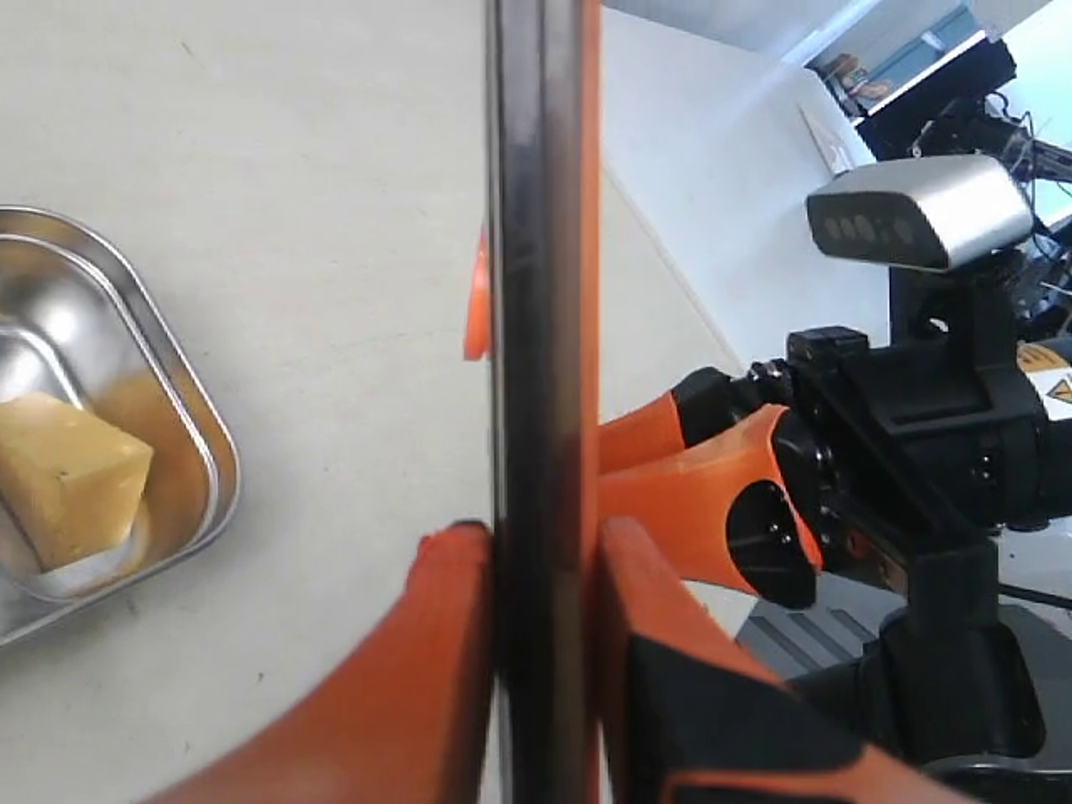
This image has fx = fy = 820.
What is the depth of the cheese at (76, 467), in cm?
31.0
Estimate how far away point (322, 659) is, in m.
0.375
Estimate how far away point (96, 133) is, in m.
0.452
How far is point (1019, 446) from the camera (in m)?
0.243
